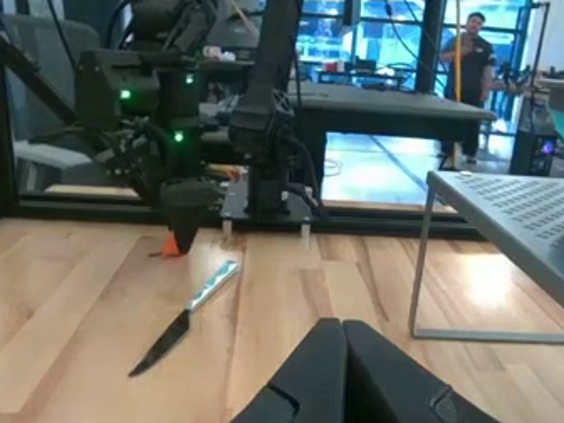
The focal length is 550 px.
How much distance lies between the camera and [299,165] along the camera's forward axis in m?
0.784

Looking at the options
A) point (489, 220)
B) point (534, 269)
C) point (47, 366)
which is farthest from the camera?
point (47, 366)

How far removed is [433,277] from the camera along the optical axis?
0.631m

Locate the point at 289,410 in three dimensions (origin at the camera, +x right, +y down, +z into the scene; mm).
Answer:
(1, 24, 65)

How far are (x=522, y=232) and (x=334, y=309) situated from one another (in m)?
0.261

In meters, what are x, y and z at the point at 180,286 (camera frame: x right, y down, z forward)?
(-0.106, 0.079, 0.575)

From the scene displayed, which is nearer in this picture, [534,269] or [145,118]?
[534,269]

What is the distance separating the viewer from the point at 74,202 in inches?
30.74

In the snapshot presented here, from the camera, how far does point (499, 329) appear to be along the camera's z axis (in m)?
0.518

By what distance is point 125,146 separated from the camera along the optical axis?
1.864ft

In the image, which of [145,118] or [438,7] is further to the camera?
[438,7]

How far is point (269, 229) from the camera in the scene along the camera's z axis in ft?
2.500

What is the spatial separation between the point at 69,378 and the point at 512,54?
458.4 cm

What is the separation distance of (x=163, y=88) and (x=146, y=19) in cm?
7.1

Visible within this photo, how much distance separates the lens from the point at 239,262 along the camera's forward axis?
0.645 meters

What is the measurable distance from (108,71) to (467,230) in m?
0.530

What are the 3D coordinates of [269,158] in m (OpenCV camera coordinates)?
(-0.016, -0.071, 0.744)

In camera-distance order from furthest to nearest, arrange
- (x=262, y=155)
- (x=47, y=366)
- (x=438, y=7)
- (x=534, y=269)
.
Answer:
(x=438, y=7) → (x=262, y=155) → (x=47, y=366) → (x=534, y=269)

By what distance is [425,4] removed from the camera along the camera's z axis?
1.451 m

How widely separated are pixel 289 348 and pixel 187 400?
10.9 centimetres

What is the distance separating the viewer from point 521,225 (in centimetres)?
32.4

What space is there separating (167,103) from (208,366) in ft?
0.926

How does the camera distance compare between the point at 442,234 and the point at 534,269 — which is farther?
the point at 442,234
